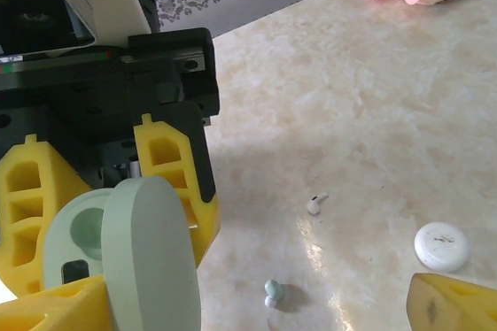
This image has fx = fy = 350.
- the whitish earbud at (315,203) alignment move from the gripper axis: right 6.0 centimeters; down 15.1 centimeters
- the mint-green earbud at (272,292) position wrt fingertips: right 0.8 centimeters; down 20.8 centimeters; forward 19.7 centimeters
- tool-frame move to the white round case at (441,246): right 17.1 centimeters; down 14.8 centimeters; forward 19.5 centimeters
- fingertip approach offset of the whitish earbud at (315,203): 27.8 centimeters
